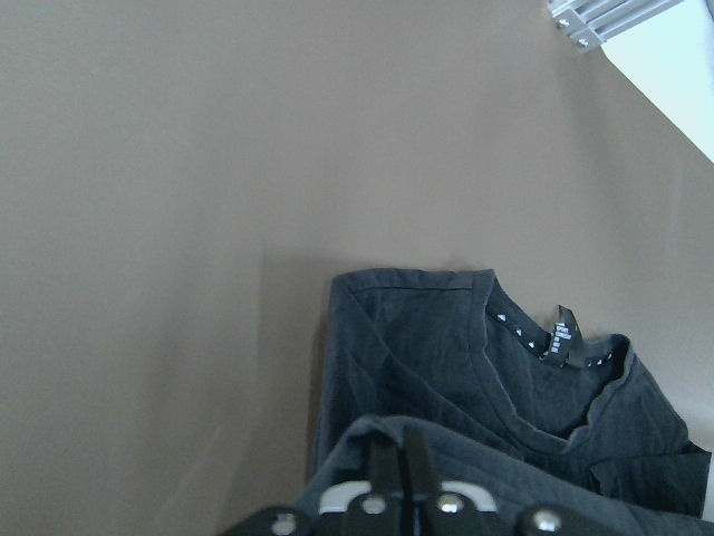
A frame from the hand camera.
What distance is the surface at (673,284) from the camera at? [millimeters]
553 millimeters
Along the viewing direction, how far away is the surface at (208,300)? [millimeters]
255 millimeters
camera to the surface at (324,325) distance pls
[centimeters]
29 centimeters
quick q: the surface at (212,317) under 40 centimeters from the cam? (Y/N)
Y
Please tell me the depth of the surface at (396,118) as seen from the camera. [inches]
14 inches
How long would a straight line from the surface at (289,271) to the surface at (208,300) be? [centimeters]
5 centimeters
